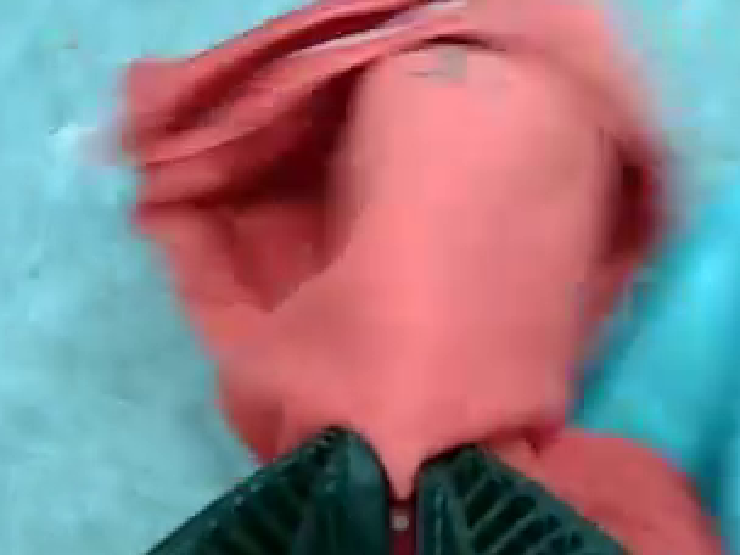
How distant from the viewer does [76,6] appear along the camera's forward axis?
0.269 meters

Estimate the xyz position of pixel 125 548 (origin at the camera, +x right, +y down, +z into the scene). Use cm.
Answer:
(-5.4, 6.0, 25.0)

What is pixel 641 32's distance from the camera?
260 mm

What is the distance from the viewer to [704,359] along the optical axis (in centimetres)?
20.7

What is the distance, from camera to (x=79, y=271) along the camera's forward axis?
0.852 feet

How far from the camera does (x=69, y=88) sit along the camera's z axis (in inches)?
10.47

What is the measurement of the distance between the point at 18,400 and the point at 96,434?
2.0cm

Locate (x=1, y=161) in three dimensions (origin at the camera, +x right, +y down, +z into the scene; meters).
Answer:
(-0.086, -0.027, 0.265)

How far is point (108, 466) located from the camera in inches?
9.91

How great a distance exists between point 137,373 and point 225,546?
152mm

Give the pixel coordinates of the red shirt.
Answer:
[417, 283]

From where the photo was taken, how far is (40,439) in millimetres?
255

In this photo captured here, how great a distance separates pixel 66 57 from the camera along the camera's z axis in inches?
10.53

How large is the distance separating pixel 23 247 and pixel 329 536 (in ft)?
0.555
